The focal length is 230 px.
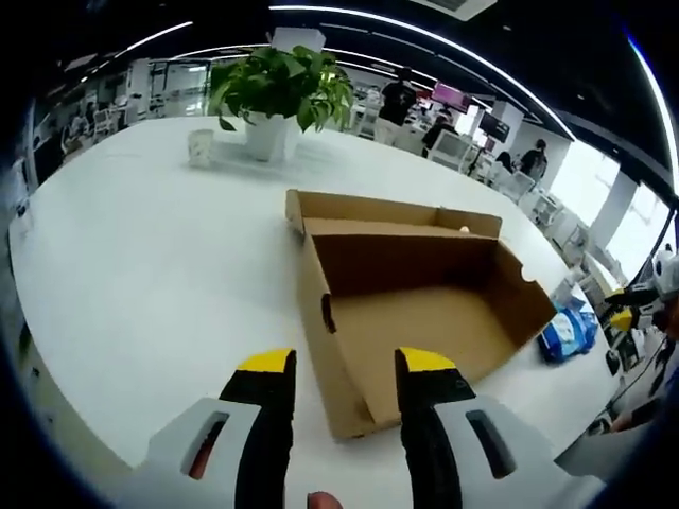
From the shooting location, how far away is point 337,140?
817mm

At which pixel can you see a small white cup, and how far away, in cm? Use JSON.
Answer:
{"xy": [201, 147], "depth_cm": 38.7}

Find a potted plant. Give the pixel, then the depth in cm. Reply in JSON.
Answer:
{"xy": [279, 91], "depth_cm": 35.2}

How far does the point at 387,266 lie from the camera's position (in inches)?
9.93

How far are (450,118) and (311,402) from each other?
3570 millimetres

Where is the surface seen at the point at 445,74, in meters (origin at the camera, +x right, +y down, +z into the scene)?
(2.701, -4.948, 4.327)

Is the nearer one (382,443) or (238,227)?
(382,443)

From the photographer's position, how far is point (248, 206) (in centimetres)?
34.4

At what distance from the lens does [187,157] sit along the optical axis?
447 mm

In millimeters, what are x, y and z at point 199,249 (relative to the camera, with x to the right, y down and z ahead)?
(-195, -4, 249)

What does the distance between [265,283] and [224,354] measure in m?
0.097

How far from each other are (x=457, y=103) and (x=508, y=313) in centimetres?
349.6

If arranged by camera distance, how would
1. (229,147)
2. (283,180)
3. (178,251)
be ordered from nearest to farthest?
(178,251) → (283,180) → (229,147)

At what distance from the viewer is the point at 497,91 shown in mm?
3806

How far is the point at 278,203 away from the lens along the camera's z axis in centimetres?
37.2

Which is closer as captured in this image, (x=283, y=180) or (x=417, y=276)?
(x=417, y=276)

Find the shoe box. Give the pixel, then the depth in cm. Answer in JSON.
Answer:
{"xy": [425, 318], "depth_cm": 25.6}

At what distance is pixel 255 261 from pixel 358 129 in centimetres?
314.5

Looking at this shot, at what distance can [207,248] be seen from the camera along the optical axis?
0.833 feet

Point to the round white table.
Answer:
(139, 277)

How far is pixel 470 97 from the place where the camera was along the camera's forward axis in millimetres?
2391
